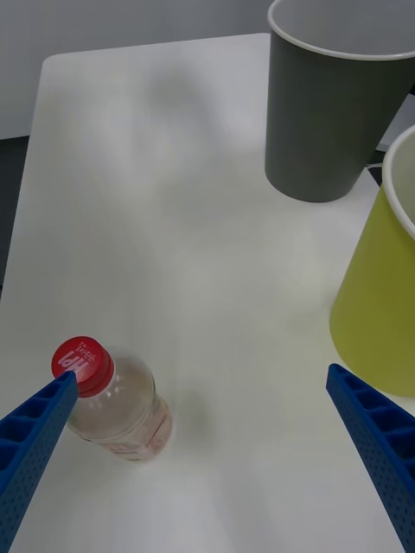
camera range to the spot at (296, 453)	35.3 cm
closest between the spot at (173, 15) and the spot at (61, 154)	The spot at (61, 154)
camera range to the spot at (207, 224)	53.2 cm
